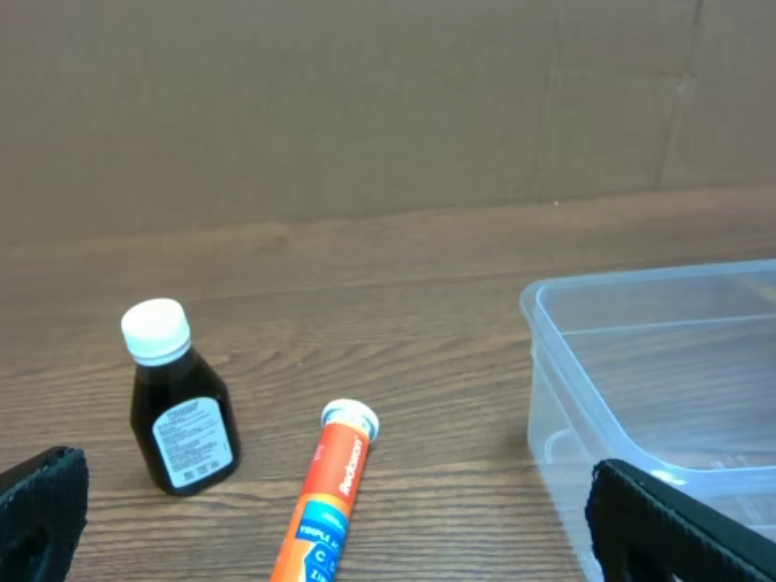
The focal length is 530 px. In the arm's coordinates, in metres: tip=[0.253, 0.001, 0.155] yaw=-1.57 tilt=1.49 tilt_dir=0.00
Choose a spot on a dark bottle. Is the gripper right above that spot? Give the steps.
Dark bottle: pixel (181, 413)
Spot straight below the gripper: below the image
Error right in the image ≈ -0.086 m
Error up in the image ≈ 0.133 m
Image right, in the arm's axes = (cos(yaw), sin(yaw)) = (cos(-1.57), sin(-1.57)) = (0.001, -1.000)
Image up, in the arm's axes = (-sin(yaw), cos(yaw)) = (1.000, 0.001)
Move = error right · image right + error up · image up = -0.086 · (0.001, -1.000) + 0.133 · (1.000, 0.001) = (0.133, 0.086) m
New position = tip + move = (0.253, 0.001) + (0.133, 0.086) = (0.386, 0.087) m
Distance to move = √(0.133² + 0.086²) = 0.158 m
Lined up (within 0.02 m)? 0.158 ≥ 0.02, so no
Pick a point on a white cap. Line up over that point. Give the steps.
White cap: pixel (157, 330)
Spot straight below the gripper: below the image
Error right in the image ≈ -0.090 m
Error up in the image ≈ 0.142 m
Image right, in the arm's axes = (cos(yaw), sin(yaw)) = (cos(-1.57), sin(-1.57)) = (0.001, -1.000)
Image up, in the arm's axes = (-sin(yaw), cos(yaw)) = (1.000, 0.001)
Move = error right · image right + error up · image up = -0.090 · (0.001, -1.000) + 0.142 · (1.000, 0.001) = (0.142, 0.090) m
New position = tip + move = (0.253, 0.001) + (0.142, 0.090) = (0.395, 0.091) m
Distance to move = √(0.142² + 0.090²) = 0.168 m
Lined up before moving (within 0.02 m)? 0.168 ≥ 0.02, so no
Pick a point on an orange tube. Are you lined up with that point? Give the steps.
Orange tube: pixel (319, 527)
Spot straight below the gripper: below the image
Error right in the image ≈ -0.017 m
Error up in the image ≈ 0.086 m
Image right, in the arm's axes = (cos(yaw), sin(yaw)) = (cos(-1.57), sin(-1.57)) = (0.001, -1.000)
Image up, in the arm's axes = (-sin(yaw), cos(yaw)) = (1.000, 0.001)
Move = error right · image right + error up · image up = -0.017 · (0.001, -1.000) + 0.086 · (1.000, 0.001) = (0.086, 0.017) m
New position = tip + move = (0.253, 0.001) + (0.086, 0.017) = (0.339, 0.018) m
Distance to move = √(0.086² + 0.017²) = 0.088 m
Lined up (within 0.02 m)? 0.088 ≥ 0.02, so no
